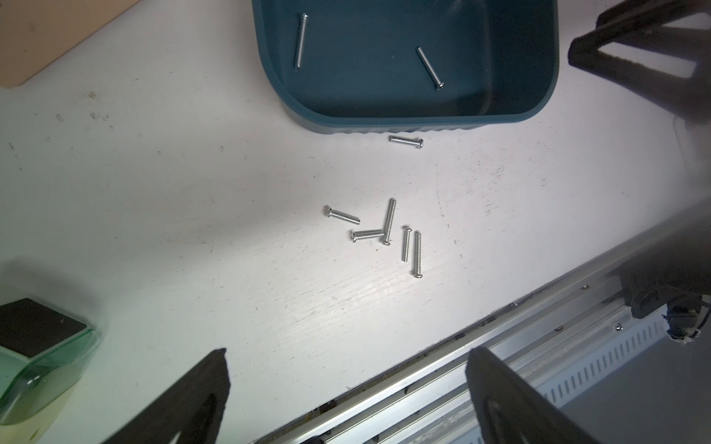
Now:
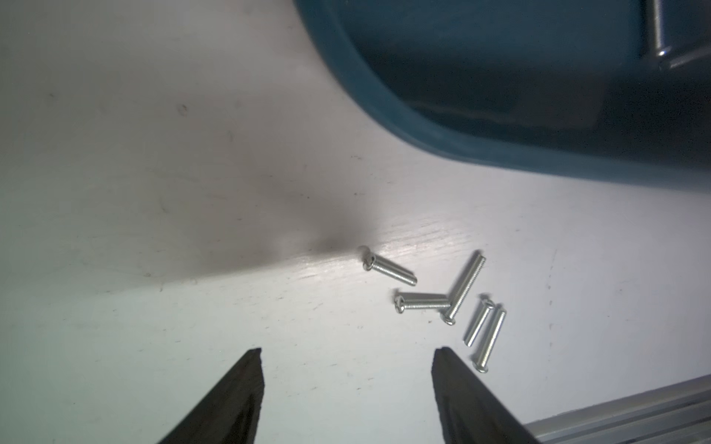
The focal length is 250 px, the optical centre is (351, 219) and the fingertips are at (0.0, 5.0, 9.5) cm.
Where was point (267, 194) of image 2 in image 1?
[267, 184]
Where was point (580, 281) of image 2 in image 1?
[460, 208]
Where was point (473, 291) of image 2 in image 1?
[396, 223]
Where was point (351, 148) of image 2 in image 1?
[307, 153]
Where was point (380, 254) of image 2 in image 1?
[335, 209]
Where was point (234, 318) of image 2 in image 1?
[255, 264]
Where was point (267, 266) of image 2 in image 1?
[271, 226]
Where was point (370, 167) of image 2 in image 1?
[319, 161]
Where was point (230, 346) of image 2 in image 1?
[254, 286]
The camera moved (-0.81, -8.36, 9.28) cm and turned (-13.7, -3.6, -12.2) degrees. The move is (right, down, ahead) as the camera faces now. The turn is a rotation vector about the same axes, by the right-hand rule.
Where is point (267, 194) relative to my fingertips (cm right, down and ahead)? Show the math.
Match in image 1: (267, 184)
Lens distortion: small
With the camera's turn undone = (267, 184) rotated by (13.7, 3.6, 12.2) degrees = (295, 105)
Shift in y = 105 − 194 = -89 px
Pixels from centre = 105 − 219 = -114 px
Depth = (focal length × move down − pixels from centre × move ahead) / shift = (250 × (-8.36) − (-114) × 9.28) / (-89) = (-2090 − (-1057.92)) / (-89) = -1032.08 / (-89) = 11.6 cm
Right of the camera = (x − centre x) × depth / focal length = (267 − 351) × 11.6 / 250 = -3.9 cm
Down from the camera = (y − centre y) × depth / focal length = (194 − 219) × 11.6 / 250 = -1.2 cm
Offset = (right, down, depth) − fingertips = (-3.9, -1.2, 11.6) − (0.0, 5.0, 9.5) = (-3.9, -6.2, 2.1) cm
Between the fingers? no
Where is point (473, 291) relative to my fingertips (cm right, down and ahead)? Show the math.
Match in image 1: (396, 223)
Lens distortion: small
With the camera's turn undone = (396, 223) rotated by (13.7, 3.6, 12.2) degrees = (418, 174)
Shift in y = 174 − 291 = -117 px
Pixels from centre = 174 − 219 = -45 px
Depth = (focal length × move down − pixels from centre × move ahead) / shift = (250 × (-8.36) − (-45) × 9.28) / (-117) = (-2090 − (-417.6)) / (-117) = -1672.4 / (-117) = 14.3 cm
Right of the camera ≈ 7.0 cm
Down from the camera ≈ 3.9 cm
Offset = (right, down, depth) − fingertips = (7.0, 3.9, 14.3) − (0.0, 5.0, 9.5) = (7.0, -1.1, 4.8) cm
Between the fingers? no
